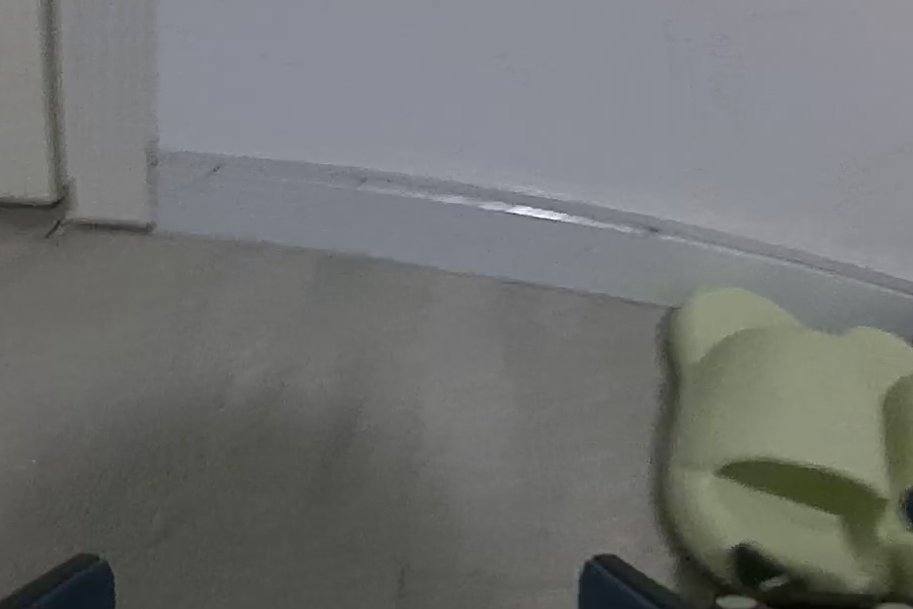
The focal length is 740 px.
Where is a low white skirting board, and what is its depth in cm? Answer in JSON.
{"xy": [289, 203], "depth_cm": 45.6}
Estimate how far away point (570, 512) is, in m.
0.301
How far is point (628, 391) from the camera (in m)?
0.377
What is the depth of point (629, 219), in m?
0.437
